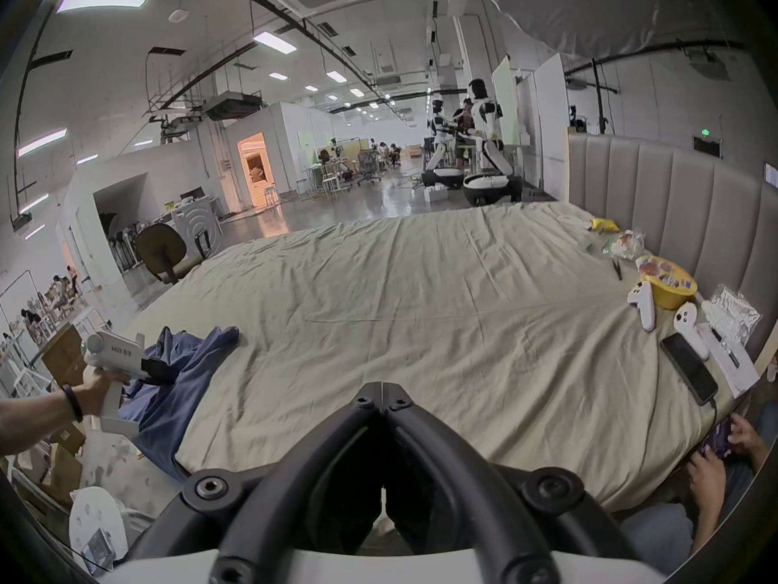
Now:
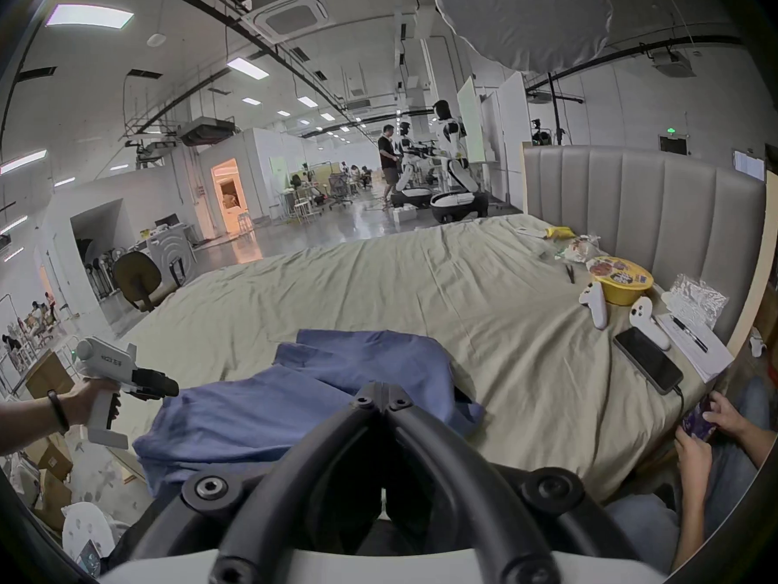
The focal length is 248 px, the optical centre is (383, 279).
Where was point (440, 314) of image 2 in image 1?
[492, 301]
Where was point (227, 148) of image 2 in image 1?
[254, 123]
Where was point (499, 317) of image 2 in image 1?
[553, 309]
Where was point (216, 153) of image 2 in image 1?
[243, 127]
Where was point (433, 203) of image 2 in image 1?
[466, 184]
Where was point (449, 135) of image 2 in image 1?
[485, 115]
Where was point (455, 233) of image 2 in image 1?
[497, 216]
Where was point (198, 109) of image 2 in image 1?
[224, 84]
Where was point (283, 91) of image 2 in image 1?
[311, 66]
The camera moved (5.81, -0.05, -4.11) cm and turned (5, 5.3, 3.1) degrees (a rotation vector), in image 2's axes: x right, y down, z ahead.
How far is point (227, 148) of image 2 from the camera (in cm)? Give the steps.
Match in image 1: (254, 123)
Lens distortion: too large to triangulate
Depth by eye ≈ 589.5 cm
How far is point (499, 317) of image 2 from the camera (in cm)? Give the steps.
Match in image 1: (553, 309)
Lens distortion: too large to triangulate
Depth by eye ≈ 48.8 cm
